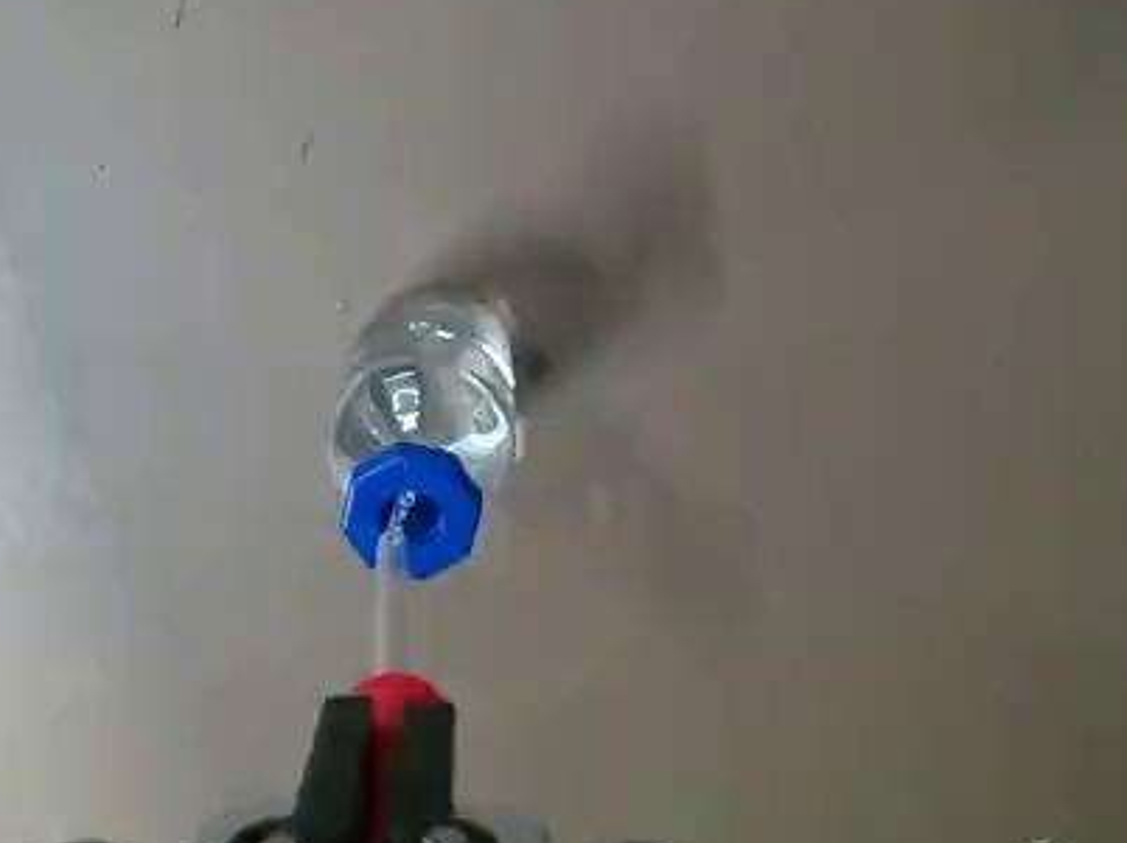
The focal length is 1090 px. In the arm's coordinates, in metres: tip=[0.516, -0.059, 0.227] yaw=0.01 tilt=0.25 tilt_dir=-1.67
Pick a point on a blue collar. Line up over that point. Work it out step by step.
Blue collar: pixel (419, 513)
Spot straight below the gripper: (442, 325)
Gap right in the picture ≈ -0.003 m
Gap up in the picture ≈ -0.027 m
Picture right, in the arm's axes = (cos(yaw), sin(yaw)) = (cos(0.01), sin(0.01)) = (1.000, 0.010)
Picture up, in the arm's axes = (-sin(yaw), cos(yaw)) = (-0.010, 1.000)
Move = gap right × picture right + gap up × picture up = -0.003 × (1.000, 0.010) + (-0.027) × (-0.010, 1.000) = (-0.003, -0.027) m
Goal = tip + move = (0.516, -0.059) + (-0.003, -0.027) = (0.513, -0.086) m
Distance to move = √((-0.003)² + (-0.027)²) = 0.027 m
Lined up to begin with (within 0.02 m)? 0.027 ≥ 0.02, so no
